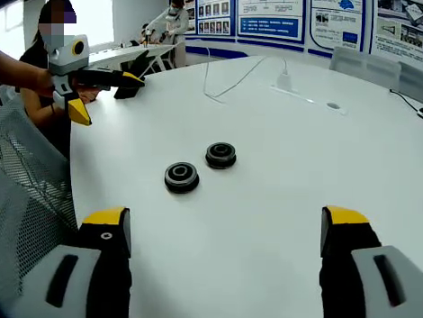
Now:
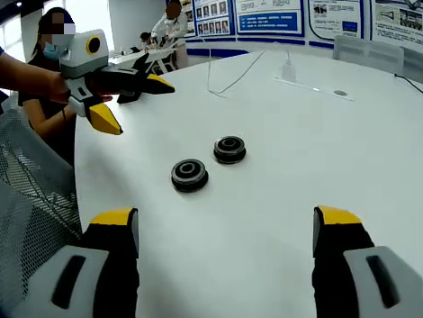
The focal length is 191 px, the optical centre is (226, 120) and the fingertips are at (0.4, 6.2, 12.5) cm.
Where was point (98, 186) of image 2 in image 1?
[92, 182]
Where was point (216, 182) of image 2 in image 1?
[207, 186]
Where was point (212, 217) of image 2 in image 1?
[202, 219]
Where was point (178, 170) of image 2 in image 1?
[171, 172]
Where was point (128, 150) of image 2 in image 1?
[122, 148]
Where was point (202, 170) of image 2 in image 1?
[194, 174]
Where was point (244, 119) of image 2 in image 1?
[237, 125]
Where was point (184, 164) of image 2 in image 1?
[177, 167]
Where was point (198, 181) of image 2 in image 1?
[189, 183]
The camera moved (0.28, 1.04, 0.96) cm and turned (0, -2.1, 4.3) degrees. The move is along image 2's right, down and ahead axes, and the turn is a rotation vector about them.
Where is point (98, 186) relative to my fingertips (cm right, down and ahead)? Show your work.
Match in image 1: (92, 182)
Lens distortion: too large to triangulate
Depth by eye: about 21.6 cm
Right of the camera: about -18.1 cm
Down from the camera: about 9.3 cm
Offset = (right, down, depth) - fingertips = (-18.1, 9.3, 21.6) - (0.4, 6.2, 12.5) = (-18.5, 3.1, 9.1) cm
If I closed now, would that point be between the fingertips? no
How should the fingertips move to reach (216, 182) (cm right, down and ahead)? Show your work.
Match in image 1: (207, 186)
Lens distortion: small
With the camera's turn undone = (207, 186) rotated by (0, 2.1, -4.3) degrees = (219, 187)
Parallax in y = 187 - 182 = 5 px, too small to triangulate
Depth by eye: about 22.2 cm
Right of the camera: about -1.2 cm
Down from the camera: about 7.4 cm
Offset = (right, down, depth) - fingertips = (-1.2, 7.4, 22.2) - (0.4, 6.2, 12.5) = (-1.6, 1.2, 9.7) cm
If I closed now, would that point be between the fingertips? no
